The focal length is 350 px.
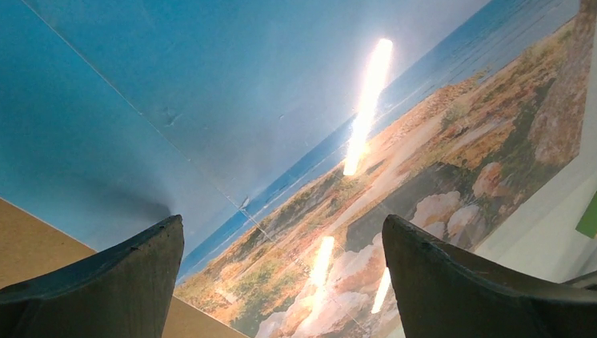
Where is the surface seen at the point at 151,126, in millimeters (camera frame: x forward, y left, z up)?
(127, 55, 16)

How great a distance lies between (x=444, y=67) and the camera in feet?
0.609

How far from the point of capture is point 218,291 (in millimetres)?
184

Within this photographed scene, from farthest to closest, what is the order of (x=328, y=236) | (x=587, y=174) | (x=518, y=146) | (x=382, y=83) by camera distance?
(x=587, y=174)
(x=518, y=146)
(x=328, y=236)
(x=382, y=83)

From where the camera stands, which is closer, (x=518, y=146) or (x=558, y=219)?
(x=518, y=146)

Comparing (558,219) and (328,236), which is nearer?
(328,236)

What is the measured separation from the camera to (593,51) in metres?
0.251

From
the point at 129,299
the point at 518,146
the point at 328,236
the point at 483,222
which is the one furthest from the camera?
the point at 483,222

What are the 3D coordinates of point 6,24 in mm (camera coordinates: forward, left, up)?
(95, 83, 41)

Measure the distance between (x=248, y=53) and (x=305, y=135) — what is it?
0.048m

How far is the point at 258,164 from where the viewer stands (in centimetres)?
15.8

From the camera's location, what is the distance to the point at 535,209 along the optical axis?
331 mm

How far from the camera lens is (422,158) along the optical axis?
21.3 centimetres

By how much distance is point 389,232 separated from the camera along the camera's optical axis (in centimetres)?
13.9

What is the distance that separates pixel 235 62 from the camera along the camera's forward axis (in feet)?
0.432

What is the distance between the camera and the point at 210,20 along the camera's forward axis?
121 mm

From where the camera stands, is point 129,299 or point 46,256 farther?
point 46,256

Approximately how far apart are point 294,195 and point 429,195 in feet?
0.352

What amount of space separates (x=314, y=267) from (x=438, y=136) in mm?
109

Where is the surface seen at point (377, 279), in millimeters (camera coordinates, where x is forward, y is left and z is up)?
(255, -58, -82)

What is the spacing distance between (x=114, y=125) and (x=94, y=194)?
29 millimetres

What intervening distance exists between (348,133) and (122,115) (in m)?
0.104

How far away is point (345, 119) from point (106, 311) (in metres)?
0.127
